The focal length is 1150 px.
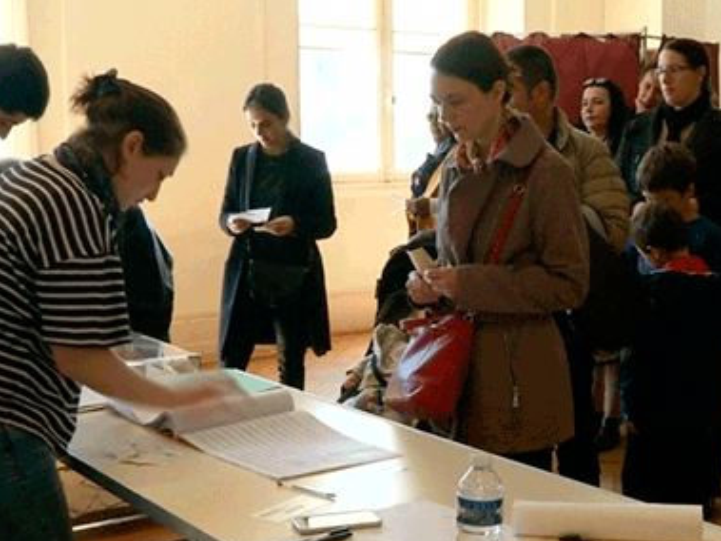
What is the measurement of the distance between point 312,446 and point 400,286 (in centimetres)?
129

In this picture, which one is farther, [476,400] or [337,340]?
[337,340]

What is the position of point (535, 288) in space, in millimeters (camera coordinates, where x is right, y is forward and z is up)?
(340, 2224, -35)

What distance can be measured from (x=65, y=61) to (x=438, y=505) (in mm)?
4984

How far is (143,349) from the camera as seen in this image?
3.11m

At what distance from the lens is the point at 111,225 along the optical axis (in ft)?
5.53

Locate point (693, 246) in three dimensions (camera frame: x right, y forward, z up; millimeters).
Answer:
(982, 3352, 70)

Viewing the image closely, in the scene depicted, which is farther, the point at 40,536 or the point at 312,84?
the point at 312,84

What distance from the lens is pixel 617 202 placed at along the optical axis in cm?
327

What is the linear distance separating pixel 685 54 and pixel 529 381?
1.69 m

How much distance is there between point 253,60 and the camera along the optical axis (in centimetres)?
692

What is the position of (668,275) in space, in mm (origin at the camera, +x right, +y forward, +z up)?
(829, 3059, -13)

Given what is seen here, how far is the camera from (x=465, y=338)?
228cm

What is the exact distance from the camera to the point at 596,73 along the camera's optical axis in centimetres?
671

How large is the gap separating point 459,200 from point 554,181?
0.20 meters

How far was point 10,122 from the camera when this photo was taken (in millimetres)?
2578

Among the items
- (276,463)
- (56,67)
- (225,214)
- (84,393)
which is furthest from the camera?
(56,67)

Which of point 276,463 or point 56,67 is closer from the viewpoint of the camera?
point 276,463

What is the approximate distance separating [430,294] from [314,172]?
2.22 meters

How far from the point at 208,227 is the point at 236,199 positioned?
2.23 metres

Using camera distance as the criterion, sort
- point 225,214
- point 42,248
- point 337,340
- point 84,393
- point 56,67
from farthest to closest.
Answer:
point 337,340
point 56,67
point 225,214
point 84,393
point 42,248

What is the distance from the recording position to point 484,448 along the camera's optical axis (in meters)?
2.29

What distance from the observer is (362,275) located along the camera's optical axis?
7795 millimetres
